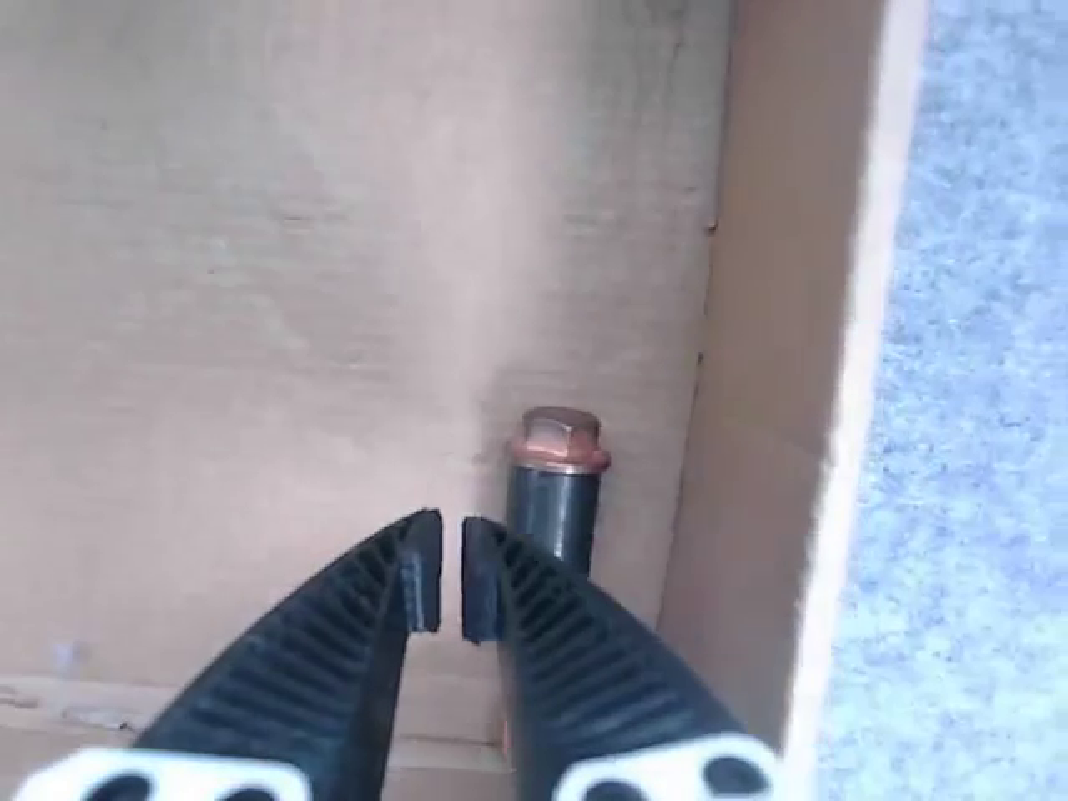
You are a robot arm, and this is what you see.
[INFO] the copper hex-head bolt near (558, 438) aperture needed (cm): 1.8
